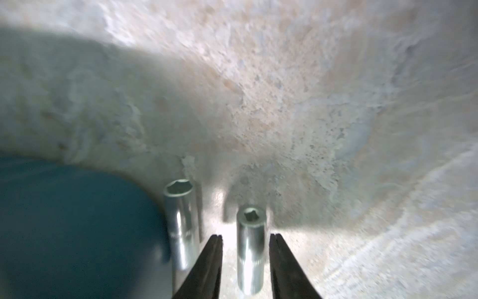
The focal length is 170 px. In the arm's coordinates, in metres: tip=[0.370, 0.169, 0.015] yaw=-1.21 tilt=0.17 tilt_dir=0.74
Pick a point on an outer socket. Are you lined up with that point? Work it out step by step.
Outer socket: at (251, 214)
Spot straight below the gripper: (242, 243)
Error right in the image ≈ 0.005 m
Error up in the image ≈ 0.016 m
Image right, in the arm's axes = (cos(yaw), sin(yaw)) = (cos(-1.21), sin(-1.21)) = (0.353, -0.936)
Image up, in the arm's axes = (-sin(yaw), cos(yaw)) = (0.936, 0.353)
Move = error right × image right + error up × image up = 0.005 × (0.353, -0.936) + 0.016 × (0.936, 0.353) = (0.017, 0.001) m
Target = tip + move = (0.370, 0.169) + (0.017, 0.001) = (0.387, 0.170) m
Length of the move = √(0.017² + 0.001²) = 0.017 m
Lined up (within 0.02 m)? 0.017 < 0.02, so yes
